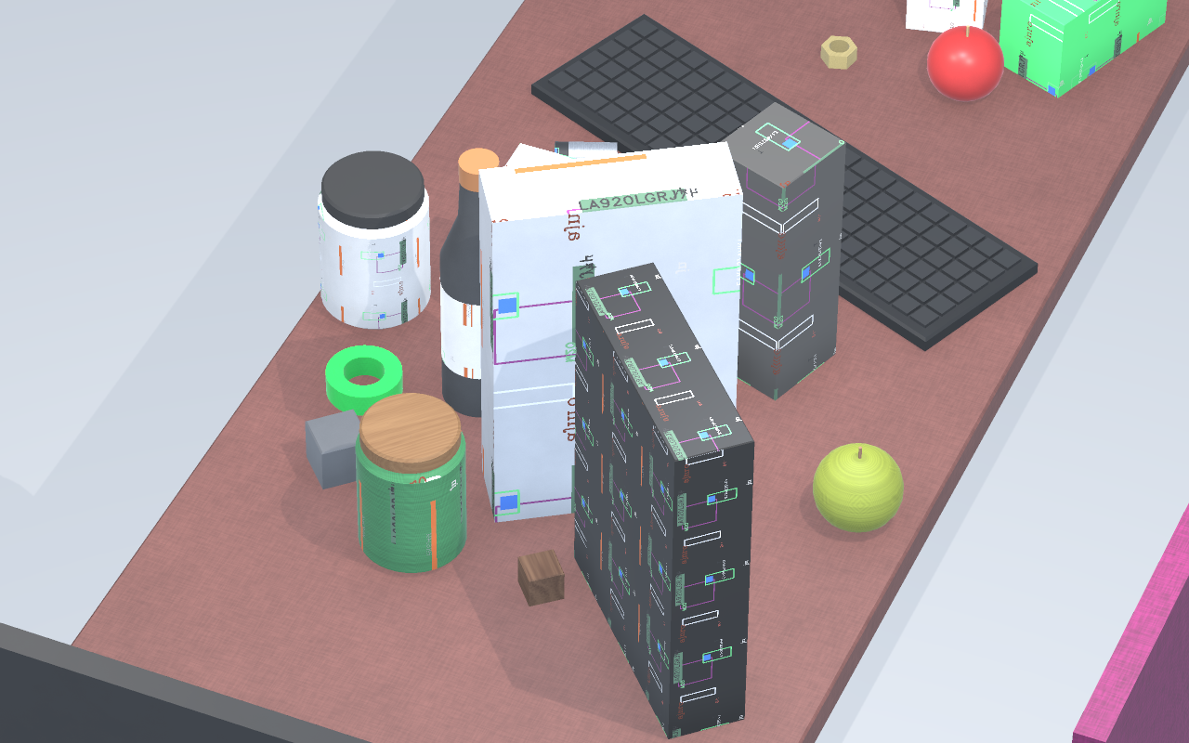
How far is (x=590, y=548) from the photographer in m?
3.97

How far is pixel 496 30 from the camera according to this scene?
551.8 centimetres

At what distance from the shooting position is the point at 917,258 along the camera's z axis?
4245 mm

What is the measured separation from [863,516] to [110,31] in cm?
171.7

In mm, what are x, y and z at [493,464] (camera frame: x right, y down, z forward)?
(-74, 69, 4012)

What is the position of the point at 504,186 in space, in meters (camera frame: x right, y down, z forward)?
(-0.064, -0.132, 3.875)

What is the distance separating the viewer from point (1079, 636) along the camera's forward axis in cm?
489.0

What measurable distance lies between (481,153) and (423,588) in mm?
323

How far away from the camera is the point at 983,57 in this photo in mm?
4374

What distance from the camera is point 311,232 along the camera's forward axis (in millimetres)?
5288

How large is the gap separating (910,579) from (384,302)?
91.8cm

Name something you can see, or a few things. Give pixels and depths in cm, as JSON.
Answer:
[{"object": "keyboard", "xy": [884, 214], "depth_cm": 428.8}, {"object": "cube", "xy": [333, 448], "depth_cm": 405.2}]

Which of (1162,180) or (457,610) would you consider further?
(1162,180)

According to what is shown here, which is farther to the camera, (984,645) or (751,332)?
(984,645)

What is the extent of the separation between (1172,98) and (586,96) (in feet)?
3.96

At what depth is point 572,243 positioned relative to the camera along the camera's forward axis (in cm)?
387.4

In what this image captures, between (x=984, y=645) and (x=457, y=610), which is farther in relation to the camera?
(x=984, y=645)

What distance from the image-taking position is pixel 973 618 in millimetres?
4906
